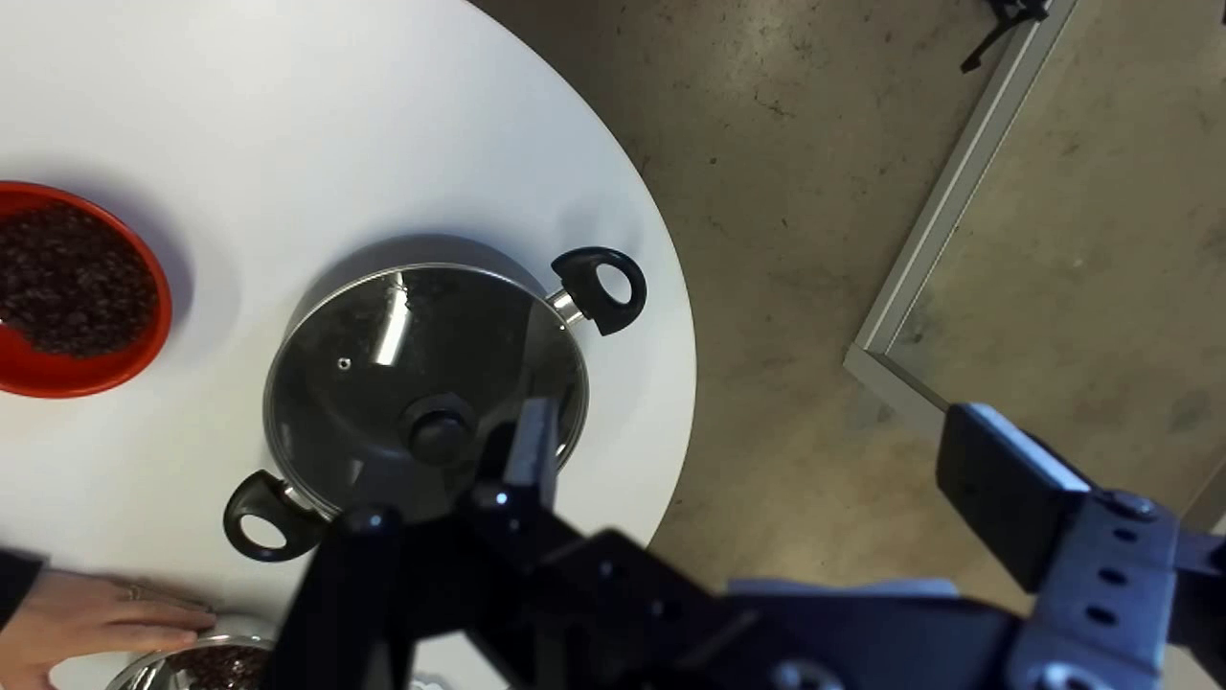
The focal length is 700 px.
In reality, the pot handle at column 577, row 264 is 2.2 inches wide.
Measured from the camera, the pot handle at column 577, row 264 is 21.0 inches away.
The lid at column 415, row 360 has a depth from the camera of 20.6 inches.
